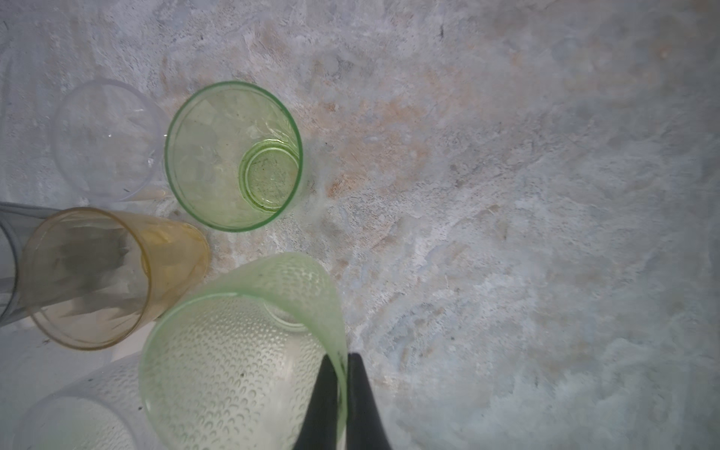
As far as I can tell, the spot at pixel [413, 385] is 21.5 cm from the camera.
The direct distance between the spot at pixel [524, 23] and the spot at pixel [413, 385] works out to 29.3 cm.
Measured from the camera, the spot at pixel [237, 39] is 20.9 cm away.
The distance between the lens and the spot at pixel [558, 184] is 20.7 cm.
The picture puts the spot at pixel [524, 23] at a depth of 20.3 cm.
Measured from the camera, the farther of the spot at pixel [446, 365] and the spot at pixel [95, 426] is the spot at pixel [446, 365].
